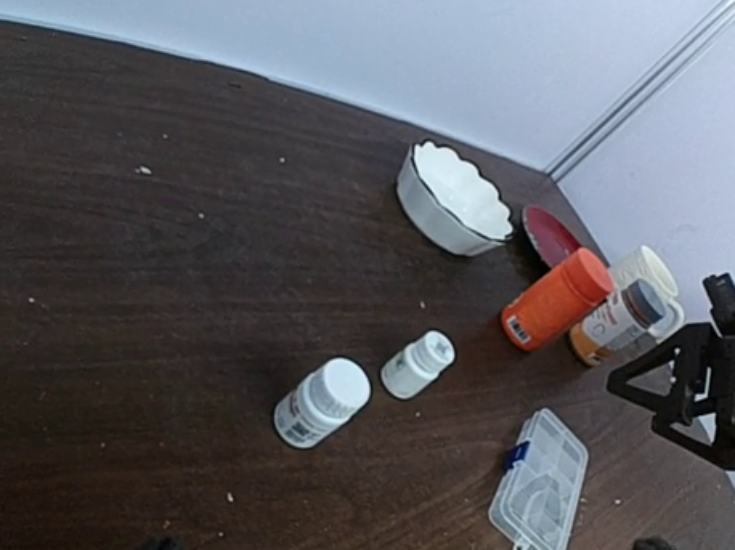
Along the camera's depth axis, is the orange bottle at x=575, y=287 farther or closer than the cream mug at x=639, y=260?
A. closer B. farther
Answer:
A.
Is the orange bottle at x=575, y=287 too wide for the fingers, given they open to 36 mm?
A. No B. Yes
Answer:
B.
